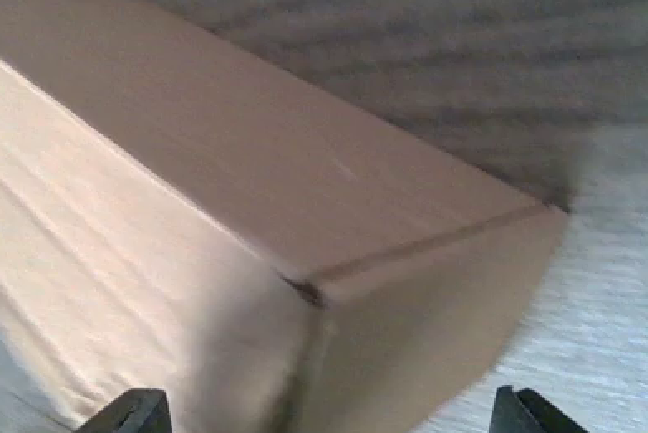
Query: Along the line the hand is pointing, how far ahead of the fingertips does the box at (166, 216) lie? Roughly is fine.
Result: about 2 centimeters
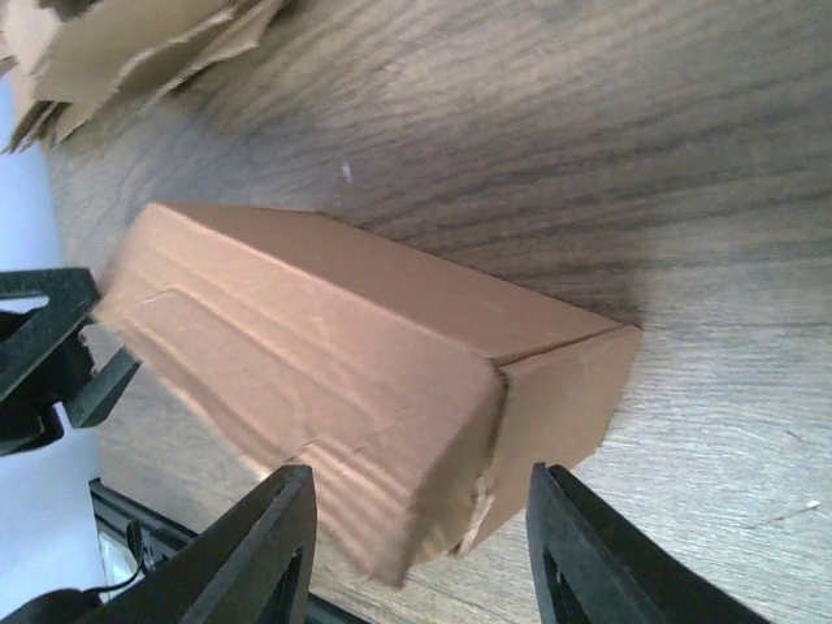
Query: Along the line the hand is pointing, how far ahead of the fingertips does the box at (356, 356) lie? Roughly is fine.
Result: about 4 centimeters
